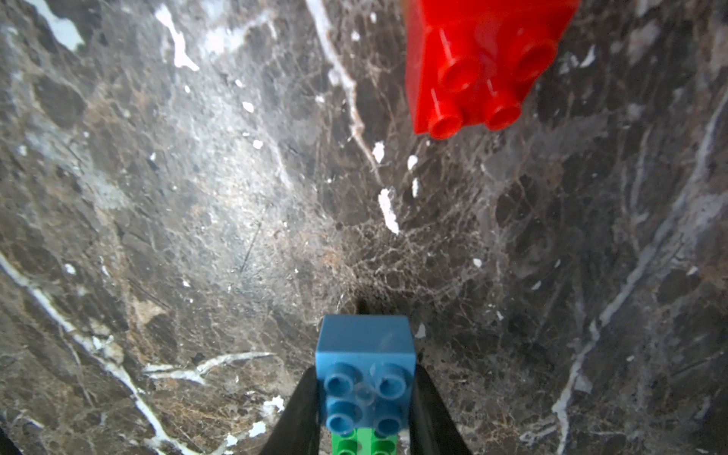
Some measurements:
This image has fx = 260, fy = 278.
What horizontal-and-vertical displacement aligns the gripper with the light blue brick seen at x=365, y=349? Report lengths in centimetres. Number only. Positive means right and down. (0, -2)
